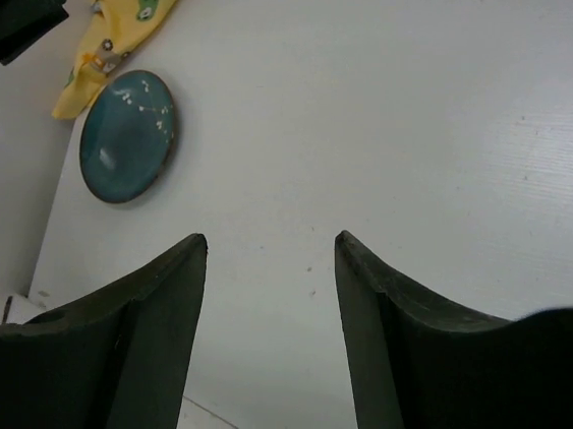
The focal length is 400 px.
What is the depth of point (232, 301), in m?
0.510
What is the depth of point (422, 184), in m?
0.421
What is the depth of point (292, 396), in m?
0.450
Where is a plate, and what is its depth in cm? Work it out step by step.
Pixel: (129, 129)
Edges: (100, 198), (154, 74)
Size in pixels = √((154 − 100)² + (198 − 74)²) = 135 px
Physical size ≈ 20.9 cm
Distance = focal length × physical size / size in pixels = 400 × 20.9 / 135 = 61.9 cm
